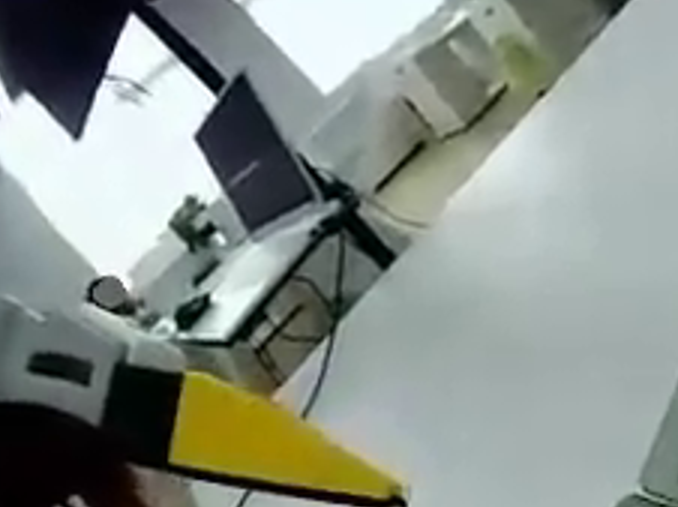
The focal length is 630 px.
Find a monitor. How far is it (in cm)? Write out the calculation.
Pixel: (259, 169)
Edges: (219, 97), (283, 215)
Size in pixels = √((283 − 219)² + (215 − 97)²) = 134 px
Actual size ≈ 22.3 cm
Depth = focal length × actual size / size in pixels = 630 × 22.3 / 134 = 104.8 cm
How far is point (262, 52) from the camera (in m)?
4.34
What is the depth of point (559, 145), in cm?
77.8
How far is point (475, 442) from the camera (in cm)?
43.9
